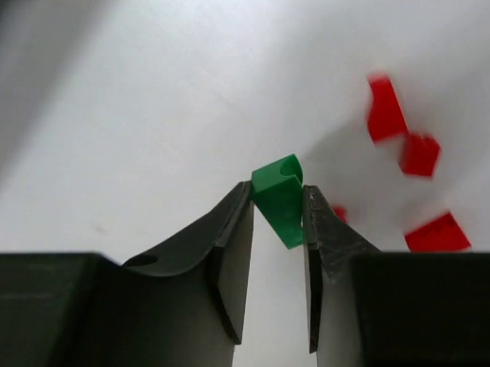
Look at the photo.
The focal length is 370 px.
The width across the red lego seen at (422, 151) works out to 0.7 inches.
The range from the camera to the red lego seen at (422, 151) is 7.7 inches.
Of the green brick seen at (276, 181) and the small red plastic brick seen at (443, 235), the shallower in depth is the green brick.
